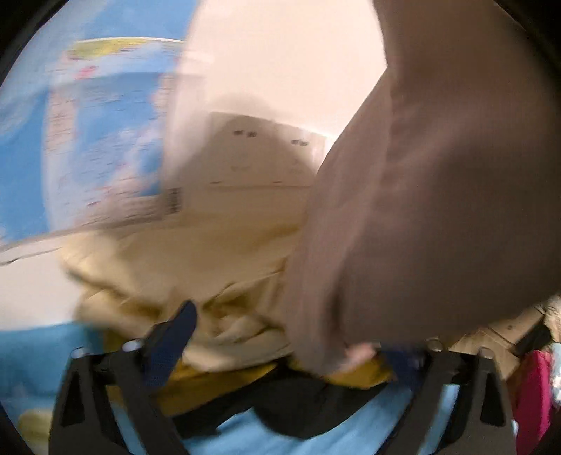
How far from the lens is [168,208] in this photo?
171 millimetres

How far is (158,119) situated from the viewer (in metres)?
0.133

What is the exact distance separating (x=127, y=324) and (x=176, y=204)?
11.0 centimetres

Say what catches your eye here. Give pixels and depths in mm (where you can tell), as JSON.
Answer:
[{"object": "light blue bed sheet", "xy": [315, 440]}, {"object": "cardboard box", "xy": [258, 154], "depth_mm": 198}, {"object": "black garment", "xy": [290, 402]}]

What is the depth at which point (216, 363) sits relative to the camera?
13.8cm

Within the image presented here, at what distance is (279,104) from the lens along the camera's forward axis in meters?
0.187

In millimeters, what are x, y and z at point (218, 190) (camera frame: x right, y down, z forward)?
(-58, -49, 191)

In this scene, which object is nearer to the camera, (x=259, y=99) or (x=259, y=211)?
(x=259, y=99)

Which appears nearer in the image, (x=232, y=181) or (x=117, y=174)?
(x=117, y=174)

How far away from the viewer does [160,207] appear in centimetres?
16.7

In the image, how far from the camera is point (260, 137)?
19.1 centimetres

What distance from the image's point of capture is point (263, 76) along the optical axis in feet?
0.538

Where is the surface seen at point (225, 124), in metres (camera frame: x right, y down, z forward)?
(-0.049, -0.105, 0.167)

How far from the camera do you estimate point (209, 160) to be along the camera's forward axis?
0.175 metres

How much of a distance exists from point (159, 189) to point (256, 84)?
5.21 inches

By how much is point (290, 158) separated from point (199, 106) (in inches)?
4.30

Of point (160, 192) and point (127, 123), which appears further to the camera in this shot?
point (160, 192)

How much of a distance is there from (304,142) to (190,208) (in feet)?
0.456
